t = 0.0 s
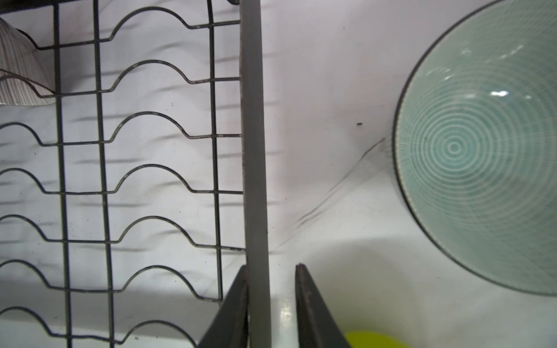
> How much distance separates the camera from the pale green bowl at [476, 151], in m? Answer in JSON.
{"estimate_m": 0.119}
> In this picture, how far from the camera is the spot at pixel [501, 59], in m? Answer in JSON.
{"estimate_m": 0.092}
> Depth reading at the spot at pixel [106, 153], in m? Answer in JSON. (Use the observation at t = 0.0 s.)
{"estimate_m": 0.156}
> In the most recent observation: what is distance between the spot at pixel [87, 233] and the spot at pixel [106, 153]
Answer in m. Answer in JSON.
{"estimate_m": 0.067}
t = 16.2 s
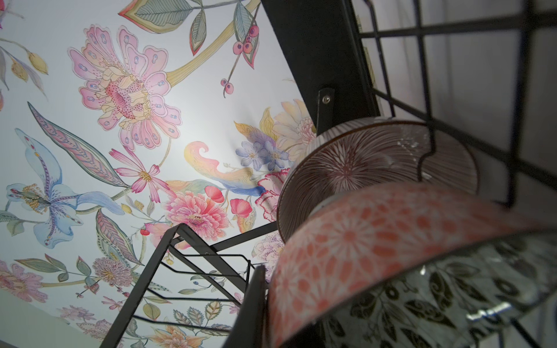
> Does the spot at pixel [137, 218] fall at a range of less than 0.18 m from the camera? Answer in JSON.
{"estimate": false}
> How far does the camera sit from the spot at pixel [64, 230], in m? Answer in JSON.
{"estimate_m": 0.398}
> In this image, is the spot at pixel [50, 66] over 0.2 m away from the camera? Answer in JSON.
{"estimate": true}
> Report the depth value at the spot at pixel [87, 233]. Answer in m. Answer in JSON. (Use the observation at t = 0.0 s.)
{"estimate_m": 0.163}
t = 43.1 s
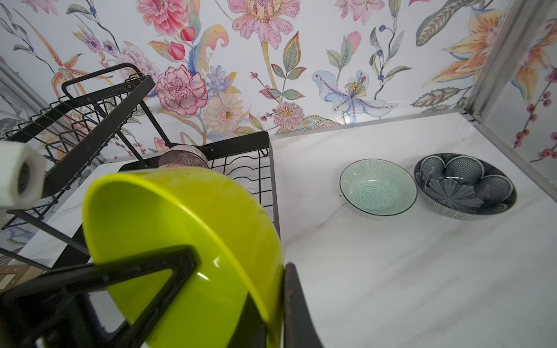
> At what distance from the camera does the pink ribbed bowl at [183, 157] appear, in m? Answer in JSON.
{"estimate_m": 0.417}
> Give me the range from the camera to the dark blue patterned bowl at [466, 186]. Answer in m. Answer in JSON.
{"estimate_m": 0.323}
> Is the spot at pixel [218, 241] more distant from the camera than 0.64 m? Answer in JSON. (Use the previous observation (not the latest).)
{"estimate": false}
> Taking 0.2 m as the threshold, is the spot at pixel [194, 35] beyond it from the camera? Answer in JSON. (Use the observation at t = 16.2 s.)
{"estimate": true}
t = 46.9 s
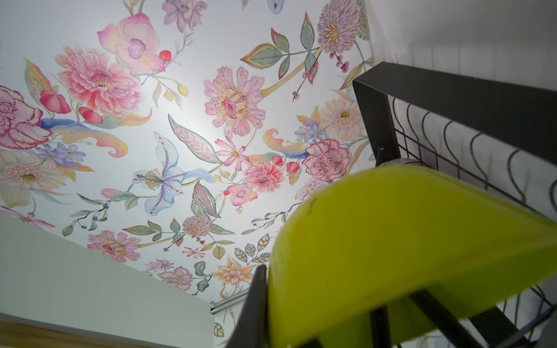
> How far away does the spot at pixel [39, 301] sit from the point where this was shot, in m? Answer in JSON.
{"estimate_m": 1.162}
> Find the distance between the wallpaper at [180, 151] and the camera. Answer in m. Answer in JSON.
{"estimate_m": 0.486}
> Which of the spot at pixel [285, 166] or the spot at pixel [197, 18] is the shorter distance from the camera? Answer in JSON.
{"estimate": "spot at pixel [197, 18]"}
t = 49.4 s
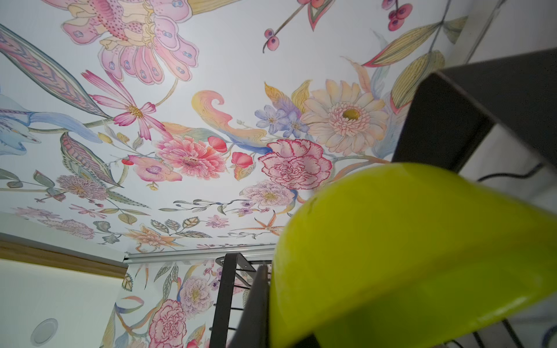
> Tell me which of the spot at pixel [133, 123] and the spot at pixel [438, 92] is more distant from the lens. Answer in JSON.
{"estimate": "spot at pixel [133, 123]"}
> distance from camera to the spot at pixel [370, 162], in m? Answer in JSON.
{"estimate_m": 0.344}
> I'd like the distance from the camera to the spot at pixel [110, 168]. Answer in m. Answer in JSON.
{"estimate_m": 0.372}
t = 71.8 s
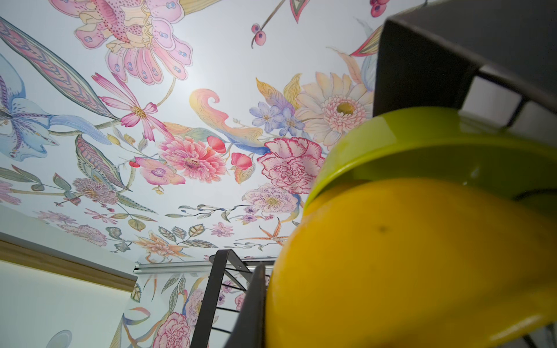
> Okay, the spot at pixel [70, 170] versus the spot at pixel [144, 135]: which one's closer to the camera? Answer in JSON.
{"estimate": "spot at pixel [144, 135]"}
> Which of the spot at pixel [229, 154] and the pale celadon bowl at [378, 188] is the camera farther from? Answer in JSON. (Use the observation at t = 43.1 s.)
{"estimate": "spot at pixel [229, 154]"}
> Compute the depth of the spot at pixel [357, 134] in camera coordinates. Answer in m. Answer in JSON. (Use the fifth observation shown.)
{"estimate_m": 0.294}
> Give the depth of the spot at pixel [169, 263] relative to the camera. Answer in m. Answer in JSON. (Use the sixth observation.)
{"estimate_m": 0.813}
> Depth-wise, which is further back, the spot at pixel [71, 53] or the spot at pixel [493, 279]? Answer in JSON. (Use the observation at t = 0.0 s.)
{"estimate": "spot at pixel [71, 53]"}
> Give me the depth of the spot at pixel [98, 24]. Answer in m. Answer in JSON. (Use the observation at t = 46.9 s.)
{"estimate_m": 0.327}
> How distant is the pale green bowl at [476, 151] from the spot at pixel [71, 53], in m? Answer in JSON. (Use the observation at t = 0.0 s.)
{"estimate_m": 0.298}
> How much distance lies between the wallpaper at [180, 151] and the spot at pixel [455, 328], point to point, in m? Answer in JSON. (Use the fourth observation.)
{"estimate_m": 0.514}
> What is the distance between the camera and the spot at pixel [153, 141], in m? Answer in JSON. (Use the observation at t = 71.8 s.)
{"estimate_m": 0.330}
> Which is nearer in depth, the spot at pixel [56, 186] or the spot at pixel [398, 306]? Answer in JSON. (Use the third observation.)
{"estimate": "spot at pixel [56, 186]"}
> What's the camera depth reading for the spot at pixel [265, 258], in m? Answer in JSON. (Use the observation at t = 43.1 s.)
{"estimate_m": 0.074}
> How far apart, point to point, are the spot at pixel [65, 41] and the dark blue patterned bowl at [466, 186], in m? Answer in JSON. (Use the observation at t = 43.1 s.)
{"estimate_m": 0.908}
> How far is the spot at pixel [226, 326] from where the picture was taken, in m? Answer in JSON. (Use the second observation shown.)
{"estimate_m": 0.553}
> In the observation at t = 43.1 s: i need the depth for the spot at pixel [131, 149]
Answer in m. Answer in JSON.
{"estimate_m": 0.483}
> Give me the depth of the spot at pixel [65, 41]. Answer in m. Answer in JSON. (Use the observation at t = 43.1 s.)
{"estimate_m": 0.483}
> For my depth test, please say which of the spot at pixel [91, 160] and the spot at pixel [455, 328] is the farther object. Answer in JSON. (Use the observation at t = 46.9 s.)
{"estimate": "spot at pixel [91, 160]"}
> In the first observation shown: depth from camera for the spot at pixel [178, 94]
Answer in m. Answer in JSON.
{"estimate_m": 0.147}
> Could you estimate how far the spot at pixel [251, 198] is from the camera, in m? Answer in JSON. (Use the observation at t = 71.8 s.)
{"estimate_m": 0.447}
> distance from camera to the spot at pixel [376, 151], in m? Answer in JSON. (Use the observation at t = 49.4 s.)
{"estimate_m": 0.322}
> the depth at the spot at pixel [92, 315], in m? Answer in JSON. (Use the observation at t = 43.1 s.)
{"estimate_m": 0.117}
